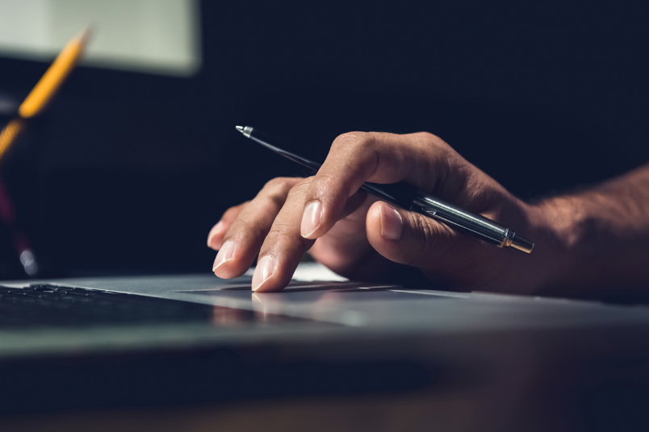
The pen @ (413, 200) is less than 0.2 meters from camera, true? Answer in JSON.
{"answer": false}
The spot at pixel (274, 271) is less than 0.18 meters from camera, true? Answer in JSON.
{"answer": false}
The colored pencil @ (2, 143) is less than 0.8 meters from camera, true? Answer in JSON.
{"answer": true}
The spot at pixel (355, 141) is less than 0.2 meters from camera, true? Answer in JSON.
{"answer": false}
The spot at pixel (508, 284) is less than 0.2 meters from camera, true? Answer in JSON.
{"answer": false}
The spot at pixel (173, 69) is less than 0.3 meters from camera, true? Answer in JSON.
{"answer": false}
